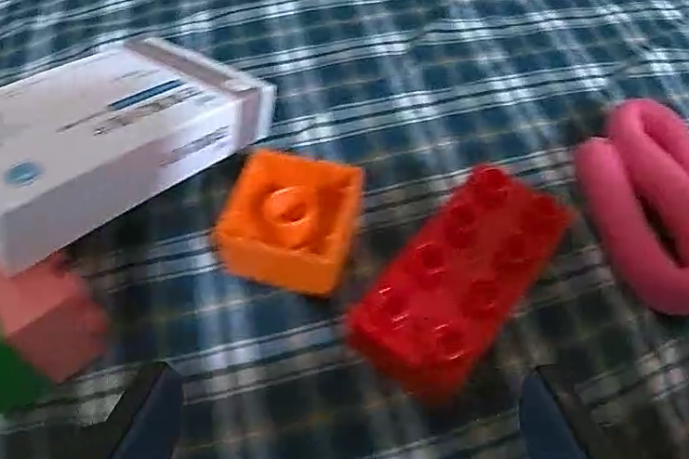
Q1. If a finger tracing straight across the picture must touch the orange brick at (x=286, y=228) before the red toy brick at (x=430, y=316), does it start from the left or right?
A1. left

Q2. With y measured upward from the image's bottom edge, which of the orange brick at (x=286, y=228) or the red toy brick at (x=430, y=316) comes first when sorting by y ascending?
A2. the red toy brick

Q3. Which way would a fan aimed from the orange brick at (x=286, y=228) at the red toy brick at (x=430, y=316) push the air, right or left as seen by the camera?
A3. right

